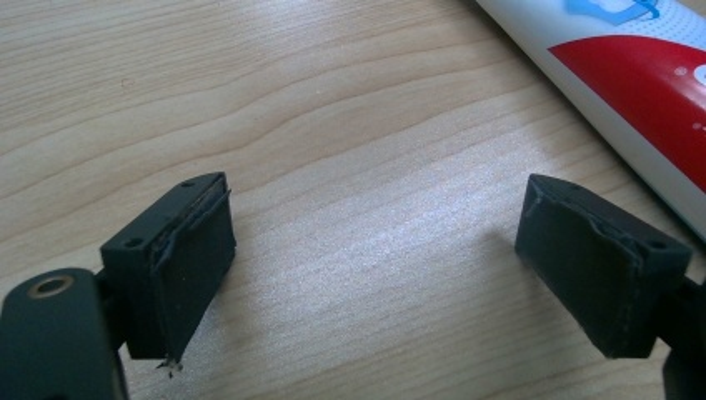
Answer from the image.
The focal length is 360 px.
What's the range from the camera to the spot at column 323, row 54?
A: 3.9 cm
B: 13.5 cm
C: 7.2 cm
B
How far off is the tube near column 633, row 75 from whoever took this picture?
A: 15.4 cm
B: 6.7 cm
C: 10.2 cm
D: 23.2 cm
C
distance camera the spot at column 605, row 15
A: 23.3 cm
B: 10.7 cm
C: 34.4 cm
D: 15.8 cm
B
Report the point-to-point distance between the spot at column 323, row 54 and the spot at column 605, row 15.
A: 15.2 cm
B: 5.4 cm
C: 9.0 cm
C
